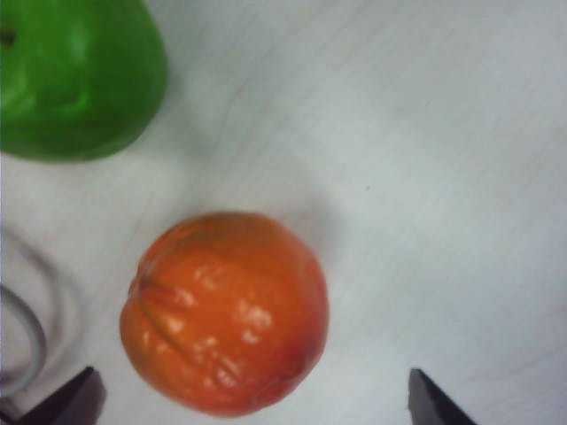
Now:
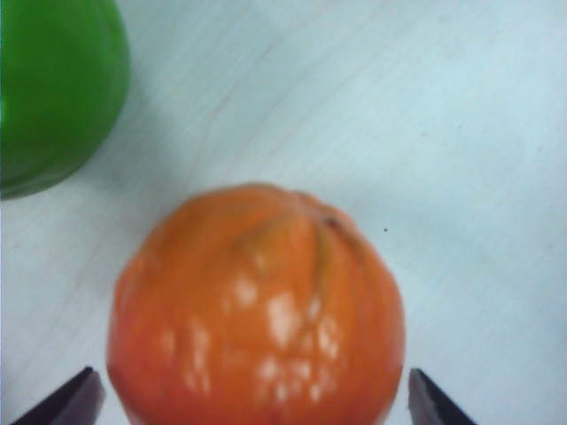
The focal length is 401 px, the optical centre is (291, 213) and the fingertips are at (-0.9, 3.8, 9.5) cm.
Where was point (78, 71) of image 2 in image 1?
[130, 74]
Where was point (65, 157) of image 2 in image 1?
[124, 130]
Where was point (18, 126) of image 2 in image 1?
[95, 110]
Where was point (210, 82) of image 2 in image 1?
[227, 77]
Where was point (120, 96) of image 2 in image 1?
[160, 89]
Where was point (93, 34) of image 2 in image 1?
[139, 49]
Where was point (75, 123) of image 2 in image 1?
[130, 108]
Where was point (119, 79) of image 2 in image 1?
[159, 77]
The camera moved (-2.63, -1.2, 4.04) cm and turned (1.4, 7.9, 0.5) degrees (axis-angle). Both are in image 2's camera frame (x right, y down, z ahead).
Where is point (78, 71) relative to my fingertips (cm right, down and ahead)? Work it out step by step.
In image 1: (130, 74)
Lens distortion: small, but the parallax is too slight for a reliable depth
Depth by eye ≈ 8.7 cm
Right of the camera = (x - centre x) · depth / focal length = (78 - 291) · 8.7 / 401 = -4.6 cm
Down from the camera = (y - centre y) · depth / focal length = (71 - 213) · 8.7 / 401 = -3.1 cm
From the fingertips = (right, down, depth) - fingertips = (-4.6, -3.1, 8.7) - (-0.9, 3.8, 9.5) = (-3.7, -6.9, -0.8) cm
If I closed now, would that point be between the fingertips? no
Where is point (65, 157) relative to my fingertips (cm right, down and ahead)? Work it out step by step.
In image 1: (124, 130)
Lens distortion: small, but the parallax is too slight for a reliable depth
Depth by eye ≈ 9.6 cm
Right of the camera = (x - centre x) · depth / focal length = (65 - 291) · 9.6 / 401 = -5.4 cm
Down from the camera = (y - centre y) · depth / focal length = (157 - 213) · 9.6 / 401 = -1.3 cm
From the fingertips = (right, down, depth) - fingertips = (-5.4, -1.3, 9.6) - (-0.9, 3.8, 9.5) = (-4.5, -5.1, 0.1) cm
If I closed now, would that point be between the fingertips? no
